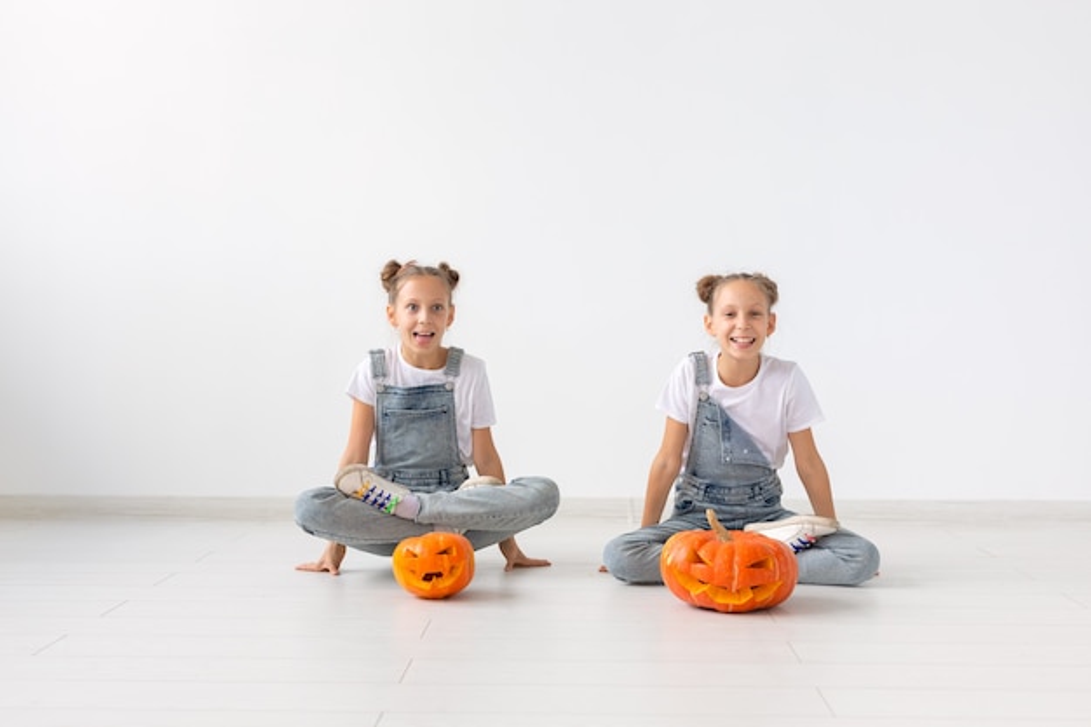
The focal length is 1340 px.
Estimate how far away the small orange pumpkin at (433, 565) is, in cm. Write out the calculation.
Endpoints: (392, 565), (474, 565)
True size ≈ 14.4 cm
Size in the image = 474 − 392 = 82 px
Depth = focal length × true size / size in the image = 1340 × 14.4 / 82 = 235.3 cm
